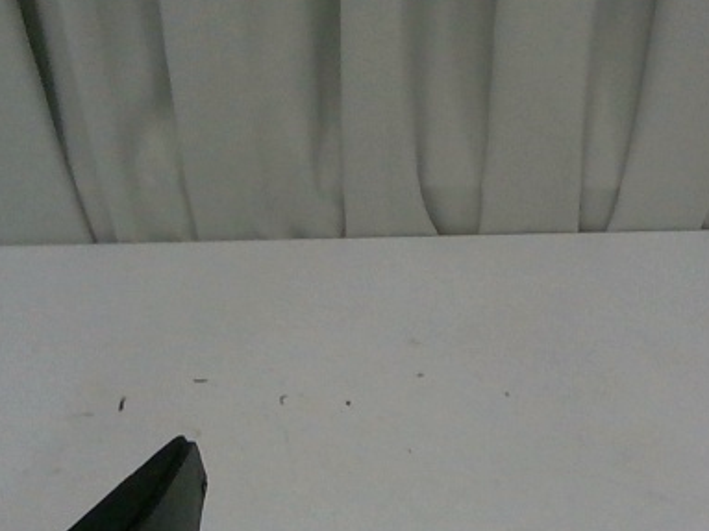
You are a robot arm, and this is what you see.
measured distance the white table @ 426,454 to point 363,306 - 19 centimetres
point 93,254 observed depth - 70 centimetres
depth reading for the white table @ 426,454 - 46 centimetres
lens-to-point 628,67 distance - 57 centimetres
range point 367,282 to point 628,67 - 28 centimetres
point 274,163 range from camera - 60 centimetres
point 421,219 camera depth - 60 centimetres
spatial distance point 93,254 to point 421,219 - 32 centimetres
